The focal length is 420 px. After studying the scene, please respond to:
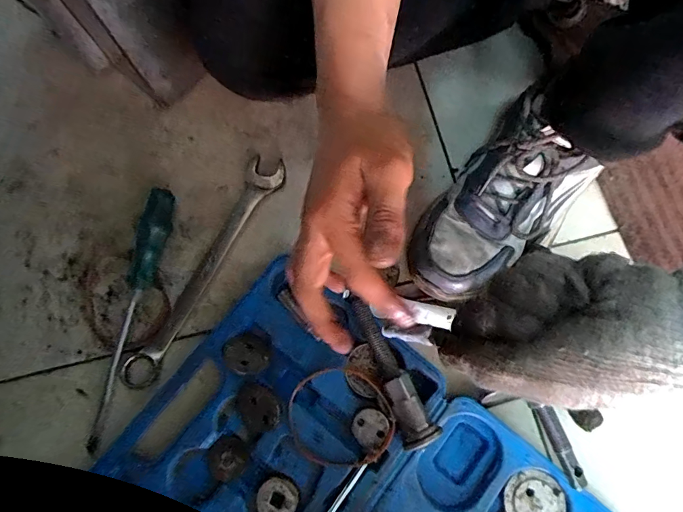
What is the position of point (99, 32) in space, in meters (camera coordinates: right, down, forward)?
(-0.252, -0.233, 0.436)

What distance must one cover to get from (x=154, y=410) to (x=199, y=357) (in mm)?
59

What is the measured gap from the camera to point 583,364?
0.662 ft

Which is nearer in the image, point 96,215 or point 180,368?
point 180,368

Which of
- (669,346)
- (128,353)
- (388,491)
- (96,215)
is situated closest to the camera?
(669,346)

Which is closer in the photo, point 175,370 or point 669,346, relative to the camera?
point 669,346

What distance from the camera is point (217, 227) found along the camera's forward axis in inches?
16.75

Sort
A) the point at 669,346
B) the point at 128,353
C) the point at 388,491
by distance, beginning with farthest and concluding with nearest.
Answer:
the point at 128,353 → the point at 388,491 → the point at 669,346

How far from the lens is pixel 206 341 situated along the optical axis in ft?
1.23

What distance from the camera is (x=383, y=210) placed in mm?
229

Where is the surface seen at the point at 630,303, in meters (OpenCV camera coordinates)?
(0.143, 0.024, 0.208)

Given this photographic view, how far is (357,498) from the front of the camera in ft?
1.13

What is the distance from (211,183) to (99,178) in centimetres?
11.7

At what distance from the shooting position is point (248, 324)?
37.8 cm

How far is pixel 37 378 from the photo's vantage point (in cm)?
39.1

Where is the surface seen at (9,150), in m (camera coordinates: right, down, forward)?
(-0.348, -0.111, 0.440)

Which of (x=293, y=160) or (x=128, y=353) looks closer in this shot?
(x=128, y=353)

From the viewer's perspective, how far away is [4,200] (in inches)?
16.56

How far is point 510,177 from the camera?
0.36 meters

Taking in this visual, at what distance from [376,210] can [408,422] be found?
0.632ft

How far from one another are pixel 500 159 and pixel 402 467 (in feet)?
0.89

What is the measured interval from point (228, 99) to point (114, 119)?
128 mm

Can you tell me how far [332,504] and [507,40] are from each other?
49.5 cm
